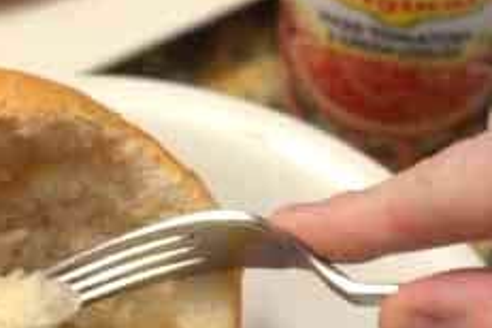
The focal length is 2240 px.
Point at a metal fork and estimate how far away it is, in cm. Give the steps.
Position in the image: (201, 258)
Endpoints: (47, 271), (397, 288)
Size in pixels = √((397 − 47)² + (288 − 271)²) = 350 px
Real size ≈ 8.1 cm
Distance from the camera = focal length × real size / size in pixels = 2240 × 8.1 / 350 = 51.8 cm
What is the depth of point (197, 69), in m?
0.708
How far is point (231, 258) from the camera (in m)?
0.533
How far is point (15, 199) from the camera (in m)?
0.529
